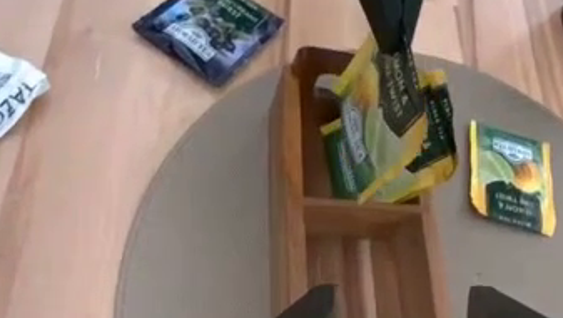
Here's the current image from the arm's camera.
The spot at pixel (x=532, y=181) is at a depth of 360mm.
Along the camera's viewing axis, the spot at pixel (x=30, y=268) is 273mm out.
Seen from the camera, the spot at pixel (x=476, y=47) lies at a depth of 425mm.
From the viewpoint of this photo, the spot at pixel (x=233, y=271) is 290mm away.
